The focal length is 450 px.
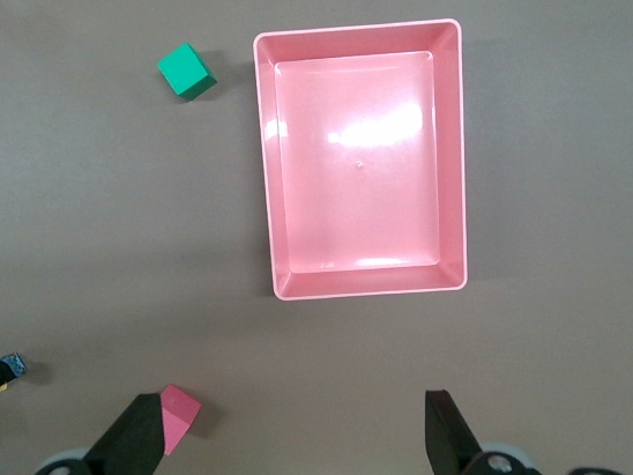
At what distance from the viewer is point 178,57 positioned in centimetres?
56.5

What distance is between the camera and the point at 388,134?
61.7 centimetres

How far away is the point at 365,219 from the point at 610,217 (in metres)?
0.347

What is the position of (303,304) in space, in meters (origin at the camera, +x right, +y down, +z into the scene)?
(-0.019, 0.099, 0.661)

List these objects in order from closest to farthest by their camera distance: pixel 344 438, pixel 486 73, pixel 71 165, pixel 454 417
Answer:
pixel 454 417 → pixel 486 73 → pixel 71 165 → pixel 344 438

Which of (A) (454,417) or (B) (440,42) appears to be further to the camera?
(B) (440,42)

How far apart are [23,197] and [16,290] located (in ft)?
0.470

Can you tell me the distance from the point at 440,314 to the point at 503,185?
0.206 metres

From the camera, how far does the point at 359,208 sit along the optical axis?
0.636 m

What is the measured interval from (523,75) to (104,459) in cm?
64.7

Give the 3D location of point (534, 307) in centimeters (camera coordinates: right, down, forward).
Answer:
(31.9, 10.3, 64.7)

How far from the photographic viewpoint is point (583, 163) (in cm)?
61.0

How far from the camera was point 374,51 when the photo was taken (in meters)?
0.585

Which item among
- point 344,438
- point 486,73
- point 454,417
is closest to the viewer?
point 454,417

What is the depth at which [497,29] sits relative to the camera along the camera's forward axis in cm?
58.7

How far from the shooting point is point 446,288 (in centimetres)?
55.7

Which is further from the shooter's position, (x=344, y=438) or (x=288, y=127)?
(x=344, y=438)

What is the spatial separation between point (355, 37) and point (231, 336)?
44.9 cm

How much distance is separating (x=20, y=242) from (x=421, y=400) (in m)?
0.644

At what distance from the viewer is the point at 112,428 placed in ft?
0.413

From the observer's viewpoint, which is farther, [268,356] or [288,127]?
[268,356]

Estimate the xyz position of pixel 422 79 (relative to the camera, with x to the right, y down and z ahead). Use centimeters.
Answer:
(14.4, -21.5, 60.2)

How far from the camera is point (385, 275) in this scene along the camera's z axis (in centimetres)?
61.8
